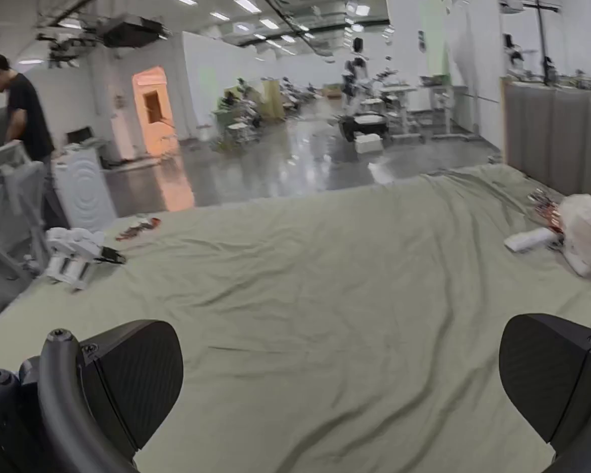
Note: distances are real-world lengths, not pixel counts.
Please give distance of pixel (262, 41) from pixel (120, 10). Answer: 3.89 m.
Can you tell if pixel (431, 250) is closer to the camera than pixel (451, 62)? Answer: Yes.
I'd like to know the distance between pixel (439, 417) and pixel (204, 209). Answer: 1.16 m.
what is distance of pixel (120, 10) to the camera Answer: 4.62 m.
What's the range from the camera to pixel (262, 41)? Answer: 6.31 m.
Tell me whether pixel (204, 209) is closer to the camera than pixel (303, 77). Answer: Yes.
depth from camera for pixel (439, 417) Answer: 0.32 m.
how far pixel (303, 77) from pixel (431, 250) Answer: 7.04 m.
